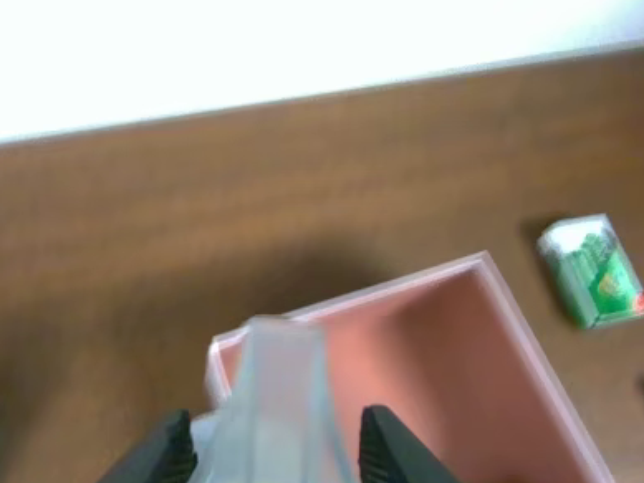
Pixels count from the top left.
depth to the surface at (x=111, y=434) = 35.5 cm
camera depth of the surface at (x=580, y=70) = 62.2 cm
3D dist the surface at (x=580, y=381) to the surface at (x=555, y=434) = 12.4 cm
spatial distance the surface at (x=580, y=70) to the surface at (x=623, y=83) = 5.1 cm
